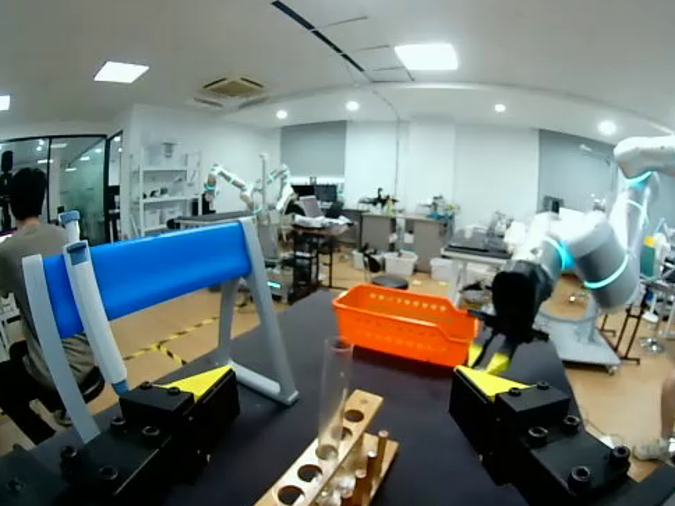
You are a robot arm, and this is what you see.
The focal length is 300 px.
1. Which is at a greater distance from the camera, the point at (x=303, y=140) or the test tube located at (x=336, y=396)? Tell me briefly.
That would be the point at (x=303, y=140).
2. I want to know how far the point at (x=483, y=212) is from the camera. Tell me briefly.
The camera is 4.70 metres from the point at (x=483, y=212).
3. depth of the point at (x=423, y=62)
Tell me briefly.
It's about 2.64 metres away.
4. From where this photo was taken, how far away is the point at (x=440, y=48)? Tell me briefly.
Its depth is about 2.27 metres.
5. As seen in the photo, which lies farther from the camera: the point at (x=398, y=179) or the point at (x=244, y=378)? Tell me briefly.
The point at (x=398, y=179).
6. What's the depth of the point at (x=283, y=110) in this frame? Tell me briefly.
4.77 metres or so.
